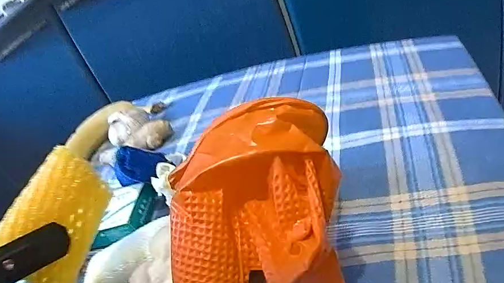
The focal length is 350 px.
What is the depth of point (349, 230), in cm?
21.4
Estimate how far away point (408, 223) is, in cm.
20.3
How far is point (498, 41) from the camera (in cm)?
60.6
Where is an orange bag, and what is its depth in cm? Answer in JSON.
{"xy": [254, 188], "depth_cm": 12.7}
